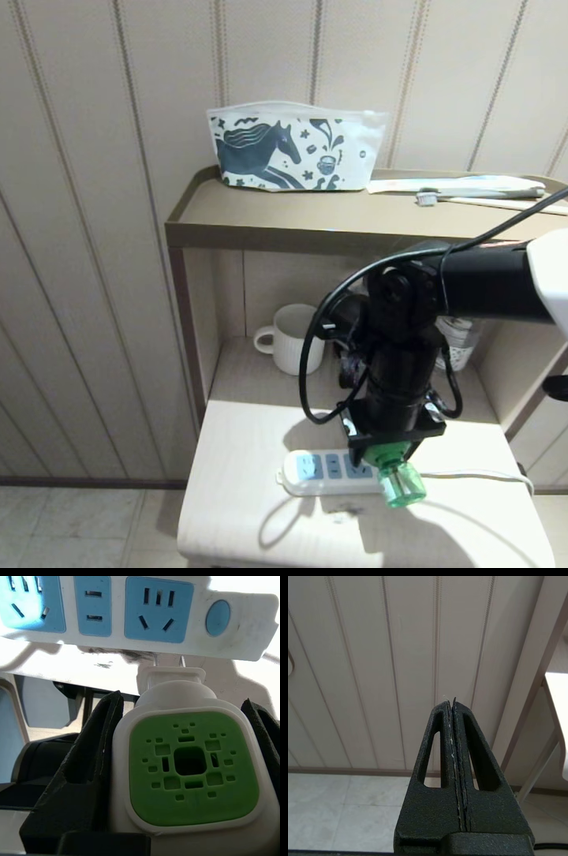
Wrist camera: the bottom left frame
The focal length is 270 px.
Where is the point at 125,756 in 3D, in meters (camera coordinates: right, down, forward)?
(-0.004, 0.013, 0.087)

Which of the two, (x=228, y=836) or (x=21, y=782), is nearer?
(x=228, y=836)

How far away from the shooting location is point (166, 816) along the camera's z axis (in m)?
0.07

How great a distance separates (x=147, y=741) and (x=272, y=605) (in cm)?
12.1

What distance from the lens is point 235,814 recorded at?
73 millimetres

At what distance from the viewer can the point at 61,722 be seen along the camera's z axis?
3.473 feet

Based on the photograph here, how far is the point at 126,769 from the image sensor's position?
8.4 centimetres

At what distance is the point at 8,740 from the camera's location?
1217 millimetres

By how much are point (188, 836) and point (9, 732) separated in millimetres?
1297

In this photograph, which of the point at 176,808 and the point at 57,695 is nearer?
the point at 176,808

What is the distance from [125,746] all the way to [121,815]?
2.2 cm

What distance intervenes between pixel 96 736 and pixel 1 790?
0.35m

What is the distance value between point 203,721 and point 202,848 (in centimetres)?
3.9

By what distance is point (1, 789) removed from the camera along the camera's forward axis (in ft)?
1.28

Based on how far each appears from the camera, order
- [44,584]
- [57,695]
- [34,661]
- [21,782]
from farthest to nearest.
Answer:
[57,695] > [21,782] > [34,661] > [44,584]

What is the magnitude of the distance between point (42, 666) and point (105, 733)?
0.412ft

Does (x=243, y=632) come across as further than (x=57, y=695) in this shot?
No

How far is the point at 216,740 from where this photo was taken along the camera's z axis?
0.281 feet

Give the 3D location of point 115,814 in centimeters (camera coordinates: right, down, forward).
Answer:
(-0.7, 3.0, 8.1)

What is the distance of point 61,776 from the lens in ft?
0.29

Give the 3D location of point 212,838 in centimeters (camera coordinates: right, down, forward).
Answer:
(2.0, 3.3, 7.2)

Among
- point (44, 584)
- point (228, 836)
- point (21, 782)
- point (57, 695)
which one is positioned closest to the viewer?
point (228, 836)

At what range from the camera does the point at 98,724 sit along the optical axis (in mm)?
112
